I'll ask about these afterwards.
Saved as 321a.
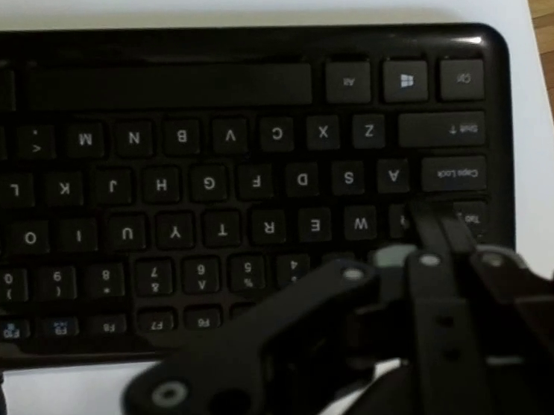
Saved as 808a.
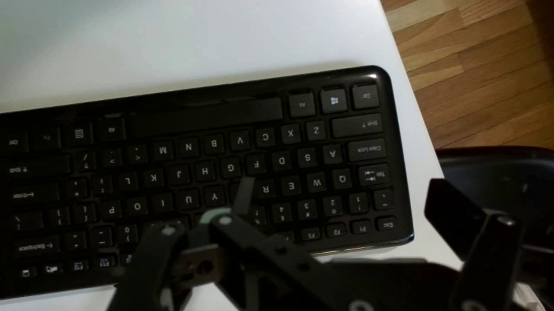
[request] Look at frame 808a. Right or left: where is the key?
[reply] left
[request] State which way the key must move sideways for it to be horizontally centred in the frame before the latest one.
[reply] left
